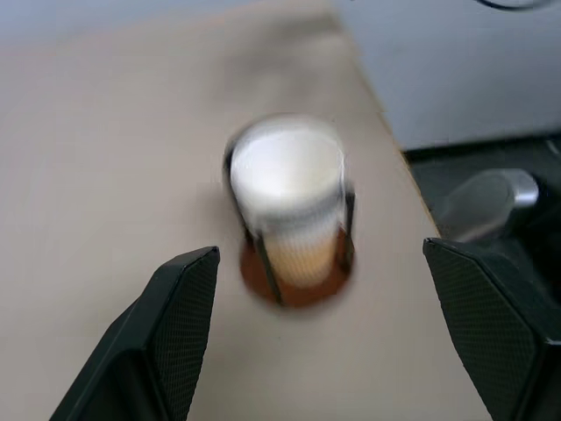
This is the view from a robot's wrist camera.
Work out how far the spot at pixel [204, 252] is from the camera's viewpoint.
About 9.7 centimeters.
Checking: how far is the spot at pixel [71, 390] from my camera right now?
It's 5.5 centimeters away.
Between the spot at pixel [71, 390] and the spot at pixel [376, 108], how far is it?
Estimated: 40.8 centimeters.
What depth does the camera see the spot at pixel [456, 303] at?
Maybe 8.7 centimeters.
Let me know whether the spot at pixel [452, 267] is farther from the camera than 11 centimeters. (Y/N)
N
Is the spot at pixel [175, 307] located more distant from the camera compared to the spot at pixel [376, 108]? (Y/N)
N
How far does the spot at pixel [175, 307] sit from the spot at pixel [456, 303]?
Close to 6.8 centimeters.
